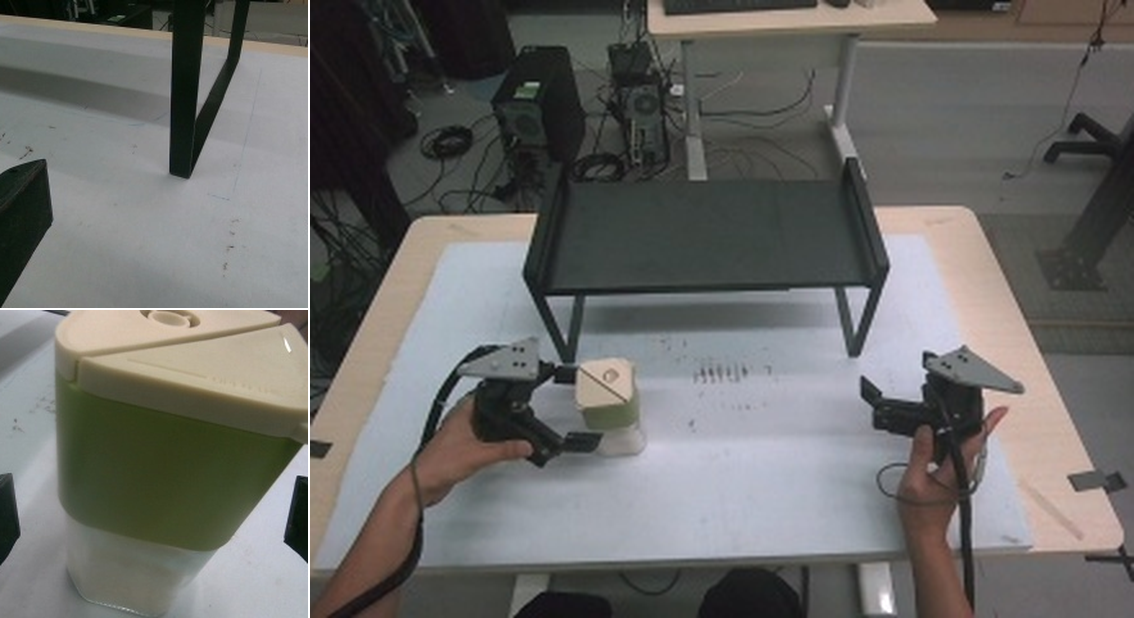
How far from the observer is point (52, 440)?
0.682ft

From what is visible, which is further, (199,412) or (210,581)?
(210,581)

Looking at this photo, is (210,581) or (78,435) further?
(210,581)

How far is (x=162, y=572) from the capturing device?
104 mm

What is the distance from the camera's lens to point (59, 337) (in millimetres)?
53

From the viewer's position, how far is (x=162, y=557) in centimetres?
9.5

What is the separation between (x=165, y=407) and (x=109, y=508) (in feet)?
0.116

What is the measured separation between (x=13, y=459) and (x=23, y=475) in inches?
0.64

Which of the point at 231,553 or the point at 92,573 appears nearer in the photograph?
the point at 92,573

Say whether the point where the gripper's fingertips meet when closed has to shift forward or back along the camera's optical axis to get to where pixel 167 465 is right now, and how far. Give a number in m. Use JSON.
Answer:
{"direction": "back", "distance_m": 0.050}

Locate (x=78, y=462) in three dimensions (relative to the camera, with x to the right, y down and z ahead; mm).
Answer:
(-19, 0, 67)

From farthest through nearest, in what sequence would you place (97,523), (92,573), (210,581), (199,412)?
(210,581) > (92,573) > (97,523) > (199,412)

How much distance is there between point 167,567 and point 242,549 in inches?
3.76

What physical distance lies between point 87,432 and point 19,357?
275mm

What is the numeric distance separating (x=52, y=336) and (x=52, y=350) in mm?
36

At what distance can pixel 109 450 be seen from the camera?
0.203 ft

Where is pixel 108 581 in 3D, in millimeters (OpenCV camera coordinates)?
(-19, 50, 116)

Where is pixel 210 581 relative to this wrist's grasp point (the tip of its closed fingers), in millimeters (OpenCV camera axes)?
(35, 59, 48)

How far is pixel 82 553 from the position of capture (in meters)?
0.105

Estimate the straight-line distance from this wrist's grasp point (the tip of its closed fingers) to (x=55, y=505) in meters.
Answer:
0.083

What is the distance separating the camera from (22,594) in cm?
13.2

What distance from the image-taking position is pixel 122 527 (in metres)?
0.081

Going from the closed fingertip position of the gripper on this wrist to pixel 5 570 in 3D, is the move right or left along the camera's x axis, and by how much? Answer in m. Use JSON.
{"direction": "left", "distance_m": 0.073}

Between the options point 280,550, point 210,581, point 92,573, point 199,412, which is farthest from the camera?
point 280,550

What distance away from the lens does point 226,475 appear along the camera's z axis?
0.210ft

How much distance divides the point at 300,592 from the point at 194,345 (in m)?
0.165

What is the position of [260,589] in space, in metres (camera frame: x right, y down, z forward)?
(0.060, 0.071, 0.166)
